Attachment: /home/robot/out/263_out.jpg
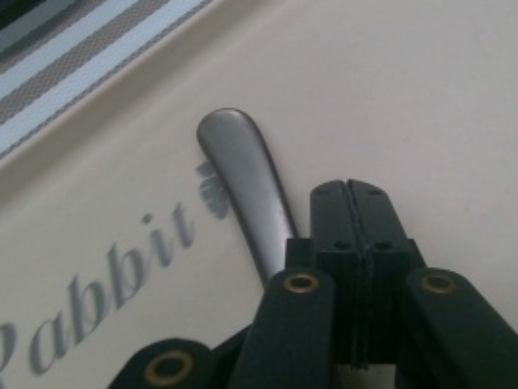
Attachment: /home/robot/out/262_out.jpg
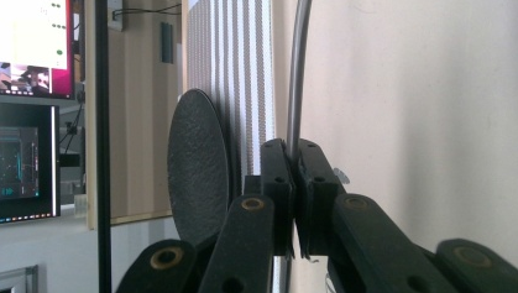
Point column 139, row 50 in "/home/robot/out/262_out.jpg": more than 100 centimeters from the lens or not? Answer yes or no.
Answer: yes
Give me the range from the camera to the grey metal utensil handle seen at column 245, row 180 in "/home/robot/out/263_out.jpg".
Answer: 12.3 centimeters, roughly.
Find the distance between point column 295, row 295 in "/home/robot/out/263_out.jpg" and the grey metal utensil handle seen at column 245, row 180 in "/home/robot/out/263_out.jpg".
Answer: It comes to 6.1 centimeters.
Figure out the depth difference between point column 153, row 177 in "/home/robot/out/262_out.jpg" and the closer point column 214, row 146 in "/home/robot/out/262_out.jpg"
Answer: by 107.6 centimeters
